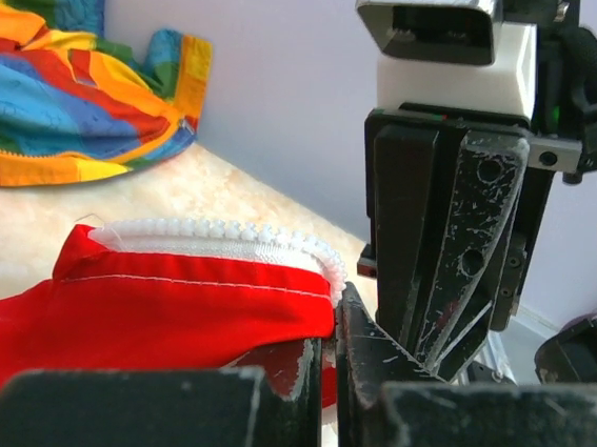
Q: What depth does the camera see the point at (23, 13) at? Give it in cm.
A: 49.8
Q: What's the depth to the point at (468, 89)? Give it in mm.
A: 162
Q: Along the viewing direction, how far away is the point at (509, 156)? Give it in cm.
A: 14.4
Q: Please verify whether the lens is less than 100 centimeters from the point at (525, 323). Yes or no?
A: Yes.
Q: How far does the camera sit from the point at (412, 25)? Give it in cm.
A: 14.1
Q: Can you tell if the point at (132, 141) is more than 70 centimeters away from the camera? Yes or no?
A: No.
